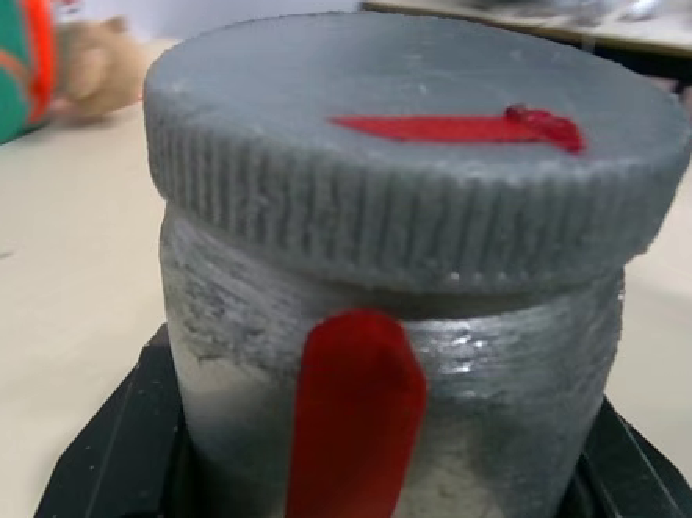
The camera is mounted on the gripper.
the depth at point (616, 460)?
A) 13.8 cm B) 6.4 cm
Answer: B) 6.4 cm
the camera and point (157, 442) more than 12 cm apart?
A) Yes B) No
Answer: B) No
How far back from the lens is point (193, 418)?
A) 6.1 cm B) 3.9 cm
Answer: A) 6.1 cm
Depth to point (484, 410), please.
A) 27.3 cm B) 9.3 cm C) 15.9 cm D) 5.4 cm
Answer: D) 5.4 cm
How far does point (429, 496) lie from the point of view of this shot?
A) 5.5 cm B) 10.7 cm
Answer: A) 5.5 cm
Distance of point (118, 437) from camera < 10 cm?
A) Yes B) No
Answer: A) Yes
